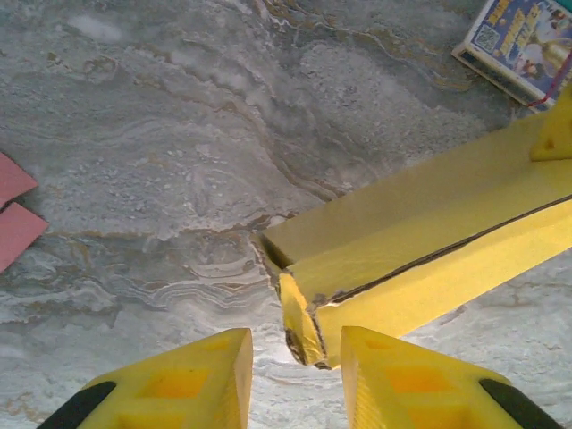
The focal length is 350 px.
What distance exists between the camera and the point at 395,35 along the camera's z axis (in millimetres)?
246

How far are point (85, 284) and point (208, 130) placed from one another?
135mm

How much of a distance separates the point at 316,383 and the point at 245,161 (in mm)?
171

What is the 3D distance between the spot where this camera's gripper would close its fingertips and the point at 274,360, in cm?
17.8

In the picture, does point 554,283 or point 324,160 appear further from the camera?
point 554,283

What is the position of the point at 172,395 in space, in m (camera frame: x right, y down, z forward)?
(-0.024, 0.037, 0.071)

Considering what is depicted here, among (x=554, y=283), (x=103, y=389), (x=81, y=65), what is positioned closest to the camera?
(x=103, y=389)

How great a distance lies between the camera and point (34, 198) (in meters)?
0.231

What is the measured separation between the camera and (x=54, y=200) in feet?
0.761

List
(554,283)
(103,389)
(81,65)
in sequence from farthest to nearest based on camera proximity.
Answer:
(554,283), (81,65), (103,389)

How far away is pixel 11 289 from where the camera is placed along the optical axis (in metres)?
0.233

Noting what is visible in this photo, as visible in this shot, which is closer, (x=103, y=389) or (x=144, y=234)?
(x=103, y=389)

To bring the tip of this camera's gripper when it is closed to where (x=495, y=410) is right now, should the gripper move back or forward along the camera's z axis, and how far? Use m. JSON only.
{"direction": "back", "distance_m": 0.039}

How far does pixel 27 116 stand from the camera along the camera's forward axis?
8.92 inches

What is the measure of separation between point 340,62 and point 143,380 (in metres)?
0.235

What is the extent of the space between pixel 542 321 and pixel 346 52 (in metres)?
0.257

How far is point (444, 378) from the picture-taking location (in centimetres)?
6.5

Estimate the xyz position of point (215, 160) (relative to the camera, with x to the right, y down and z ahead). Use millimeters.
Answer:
(-51, -37, 241)

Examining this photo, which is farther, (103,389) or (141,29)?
(141,29)

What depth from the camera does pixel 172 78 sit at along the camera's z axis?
23.4 centimetres

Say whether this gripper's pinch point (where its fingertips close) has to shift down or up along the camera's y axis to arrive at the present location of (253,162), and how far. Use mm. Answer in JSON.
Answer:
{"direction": "up", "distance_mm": 72}

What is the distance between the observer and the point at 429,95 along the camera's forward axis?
25.2cm

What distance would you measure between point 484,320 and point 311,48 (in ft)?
0.790

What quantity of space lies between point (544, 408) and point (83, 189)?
38.8 cm

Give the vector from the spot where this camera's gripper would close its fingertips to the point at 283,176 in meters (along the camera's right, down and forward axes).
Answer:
(-0.006, -0.062, 0.153)

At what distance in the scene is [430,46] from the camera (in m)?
0.249

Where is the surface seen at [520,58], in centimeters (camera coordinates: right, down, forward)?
(15.7, -10.7, 23.7)
